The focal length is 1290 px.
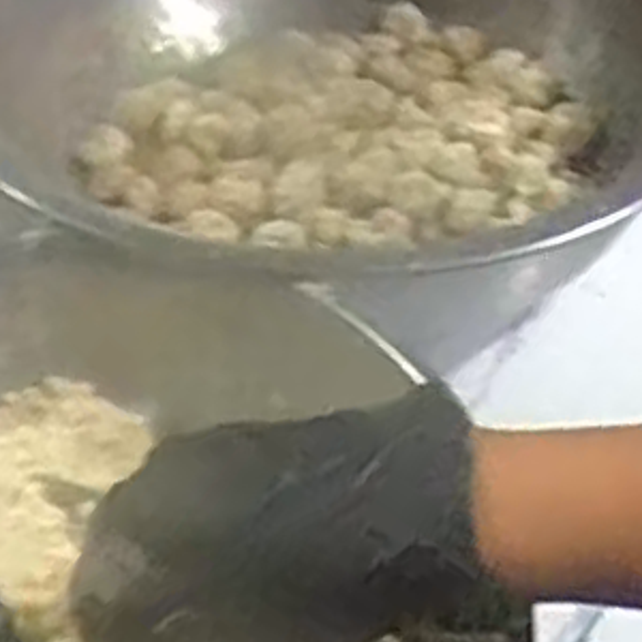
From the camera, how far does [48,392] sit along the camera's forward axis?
535 millimetres

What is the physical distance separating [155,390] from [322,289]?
0.091 m

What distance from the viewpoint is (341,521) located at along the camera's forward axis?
1.147 feet

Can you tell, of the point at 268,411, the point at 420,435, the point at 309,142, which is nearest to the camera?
the point at 420,435

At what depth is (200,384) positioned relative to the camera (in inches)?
20.62

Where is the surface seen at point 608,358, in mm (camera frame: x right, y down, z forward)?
(141, 18, 643)

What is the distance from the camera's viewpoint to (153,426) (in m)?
0.540

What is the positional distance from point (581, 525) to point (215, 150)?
15.72 inches

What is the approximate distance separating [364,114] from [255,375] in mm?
242

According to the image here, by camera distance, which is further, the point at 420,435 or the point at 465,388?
the point at 465,388

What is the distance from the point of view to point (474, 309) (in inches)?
24.13

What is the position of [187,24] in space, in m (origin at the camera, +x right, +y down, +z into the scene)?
(-0.083, -0.185, 0.792)

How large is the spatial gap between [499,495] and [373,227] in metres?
0.306

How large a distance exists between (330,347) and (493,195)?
0.684 feet

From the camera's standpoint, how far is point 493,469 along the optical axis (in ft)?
1.155

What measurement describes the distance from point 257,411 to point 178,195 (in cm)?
18.8

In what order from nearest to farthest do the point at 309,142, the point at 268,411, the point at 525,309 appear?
1. the point at 268,411
2. the point at 525,309
3. the point at 309,142

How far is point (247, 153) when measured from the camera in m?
0.691

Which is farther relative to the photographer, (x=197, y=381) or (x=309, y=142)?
(x=309, y=142)

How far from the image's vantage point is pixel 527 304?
608mm

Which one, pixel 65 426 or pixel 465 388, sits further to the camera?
pixel 465 388

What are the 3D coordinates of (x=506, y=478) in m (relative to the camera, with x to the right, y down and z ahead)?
(0.049, 0.042, 0.351)

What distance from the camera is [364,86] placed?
2.366 ft
